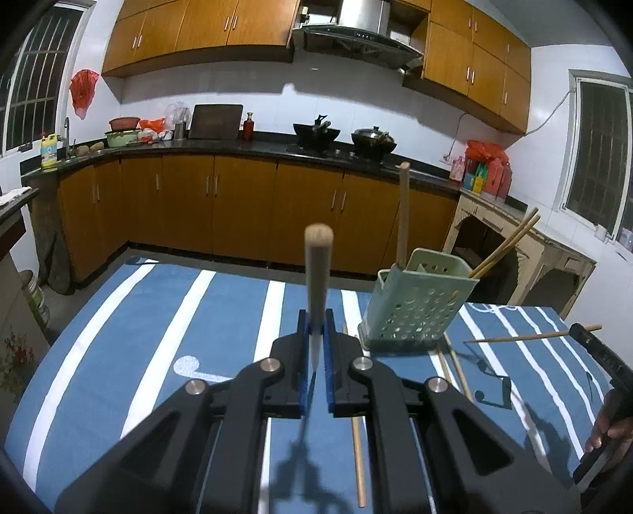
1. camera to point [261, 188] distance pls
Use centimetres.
136
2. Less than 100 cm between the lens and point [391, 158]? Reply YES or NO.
NO
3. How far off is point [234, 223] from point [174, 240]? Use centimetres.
49
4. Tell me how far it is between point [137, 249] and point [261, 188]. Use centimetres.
115
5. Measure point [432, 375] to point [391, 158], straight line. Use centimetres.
186
